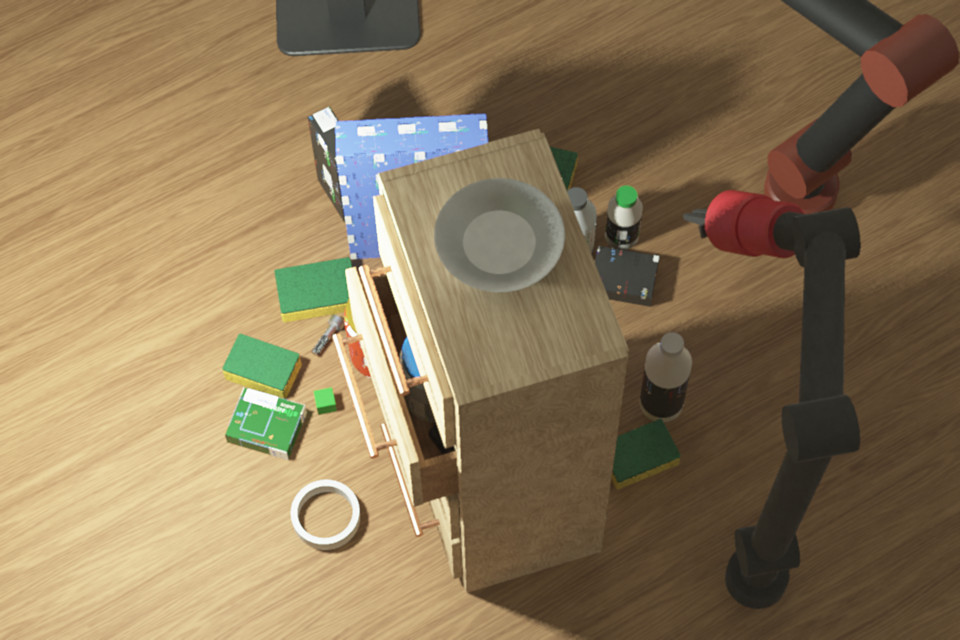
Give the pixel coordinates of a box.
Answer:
[265, 423]

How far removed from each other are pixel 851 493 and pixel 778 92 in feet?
2.136

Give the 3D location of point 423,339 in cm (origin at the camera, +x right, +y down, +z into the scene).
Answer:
(-6.1, 2.1, 208.3)

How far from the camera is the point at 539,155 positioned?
2169 mm

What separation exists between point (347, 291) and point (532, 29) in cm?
54.2

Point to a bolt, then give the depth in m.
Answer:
(333,326), 2.734 m

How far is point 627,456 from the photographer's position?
2.626 metres

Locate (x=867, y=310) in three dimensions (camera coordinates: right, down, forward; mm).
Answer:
(552, -14, 2757)

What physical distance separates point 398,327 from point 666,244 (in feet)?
1.847

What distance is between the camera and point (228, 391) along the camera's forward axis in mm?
2708

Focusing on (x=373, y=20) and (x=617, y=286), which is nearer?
(x=617, y=286)

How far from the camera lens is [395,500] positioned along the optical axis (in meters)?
2.633

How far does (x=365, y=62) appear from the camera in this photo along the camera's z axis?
2.955 m

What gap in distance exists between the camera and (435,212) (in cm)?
213.7

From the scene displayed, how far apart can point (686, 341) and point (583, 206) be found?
0.813 ft

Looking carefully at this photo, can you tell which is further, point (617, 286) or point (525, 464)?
point (617, 286)

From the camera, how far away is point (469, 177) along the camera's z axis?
7.076ft

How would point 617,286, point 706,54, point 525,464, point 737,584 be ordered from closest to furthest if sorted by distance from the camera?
1. point 525,464
2. point 737,584
3. point 617,286
4. point 706,54

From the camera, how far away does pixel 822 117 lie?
8.596 ft
